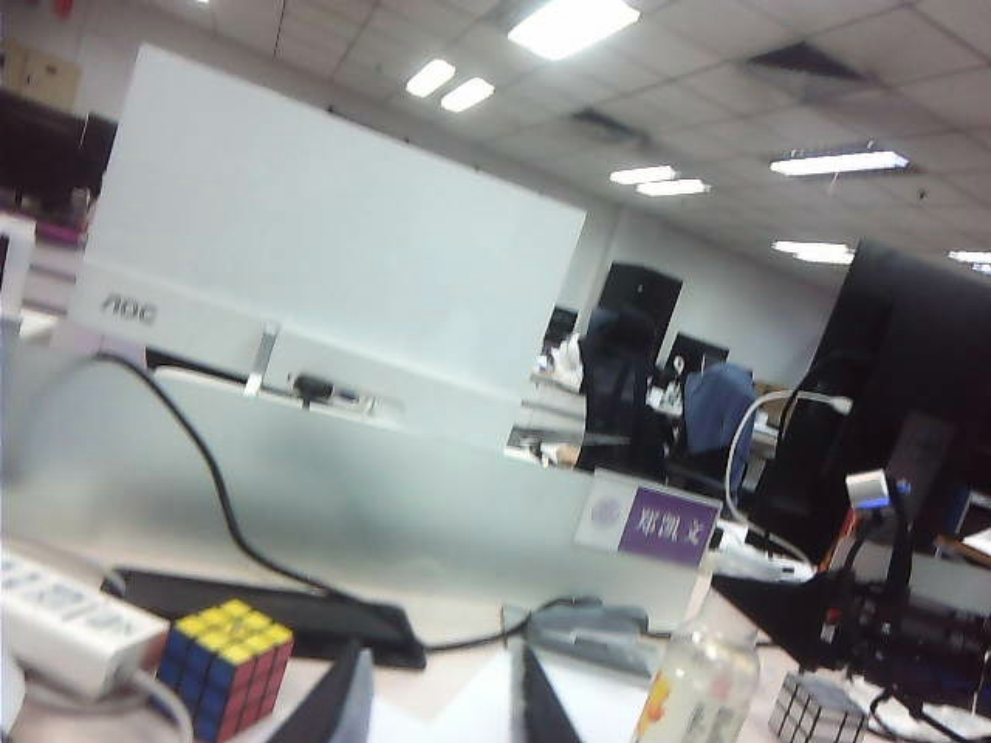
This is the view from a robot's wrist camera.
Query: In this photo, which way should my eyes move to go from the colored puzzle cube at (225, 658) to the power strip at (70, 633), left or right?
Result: left
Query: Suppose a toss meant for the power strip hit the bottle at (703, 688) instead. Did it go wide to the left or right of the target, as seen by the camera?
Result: right
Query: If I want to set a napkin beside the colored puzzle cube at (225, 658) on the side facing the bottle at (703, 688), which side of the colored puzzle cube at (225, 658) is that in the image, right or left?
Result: right
